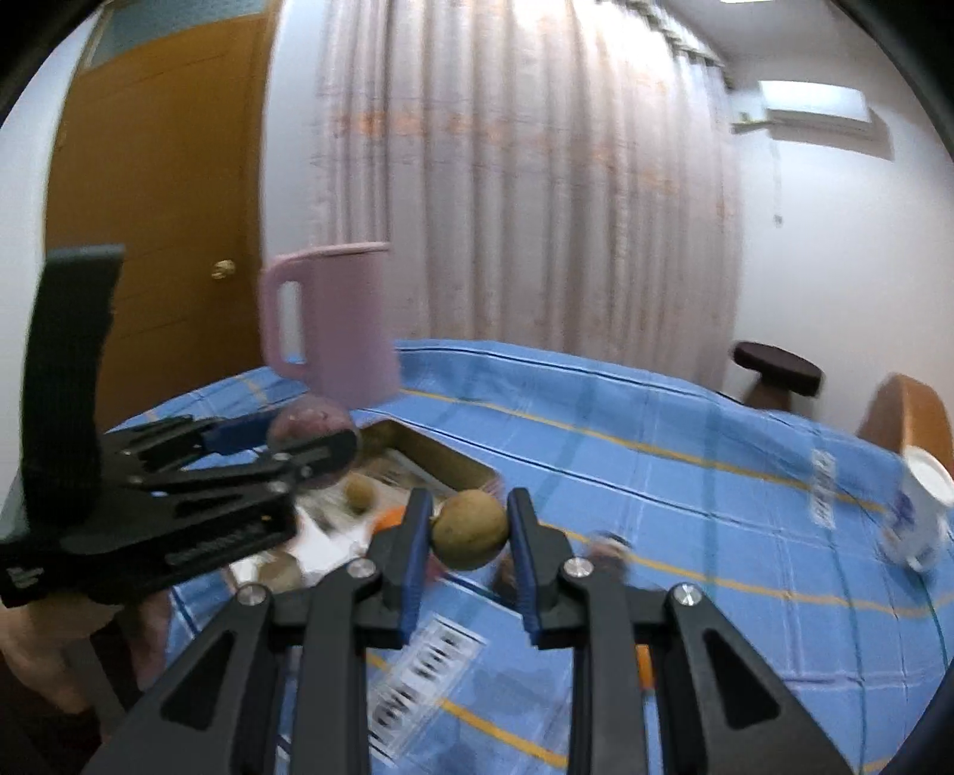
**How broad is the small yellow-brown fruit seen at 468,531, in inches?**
The small yellow-brown fruit seen at 468,531: about 1.0 inches.

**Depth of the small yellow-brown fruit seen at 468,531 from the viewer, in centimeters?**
About 10.3 centimeters.

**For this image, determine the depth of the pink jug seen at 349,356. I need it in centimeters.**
45.2 centimeters, roughly.

